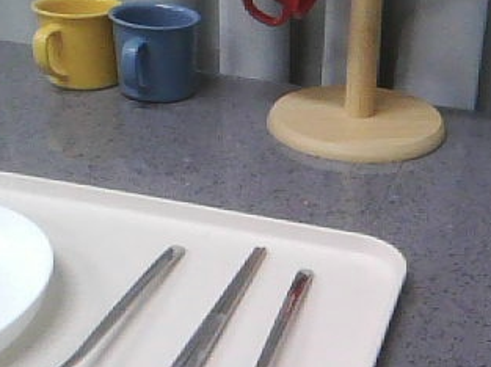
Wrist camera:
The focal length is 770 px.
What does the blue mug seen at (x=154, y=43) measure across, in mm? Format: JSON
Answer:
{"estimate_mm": 65}
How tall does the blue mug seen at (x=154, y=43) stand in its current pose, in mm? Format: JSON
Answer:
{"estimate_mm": 65}
